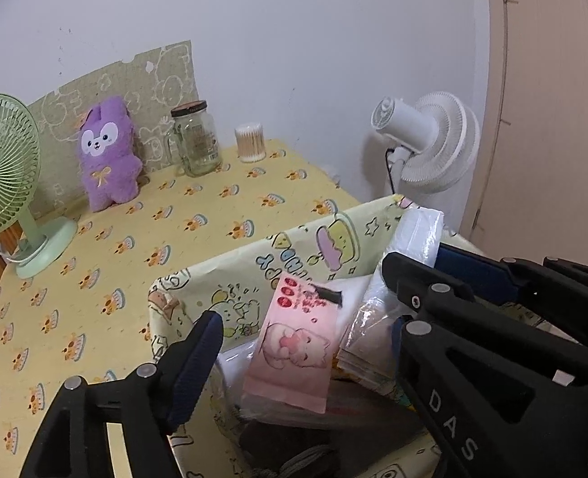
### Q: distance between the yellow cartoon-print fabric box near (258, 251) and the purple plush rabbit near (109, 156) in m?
0.453 m.

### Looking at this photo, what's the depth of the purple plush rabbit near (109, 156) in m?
0.432 m.

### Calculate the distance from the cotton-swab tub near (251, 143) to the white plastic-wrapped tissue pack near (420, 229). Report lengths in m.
0.459 m.

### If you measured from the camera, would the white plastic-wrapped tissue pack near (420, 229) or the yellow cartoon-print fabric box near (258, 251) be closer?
The white plastic-wrapped tissue pack.

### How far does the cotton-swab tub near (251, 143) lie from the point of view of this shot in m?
0.527 m.

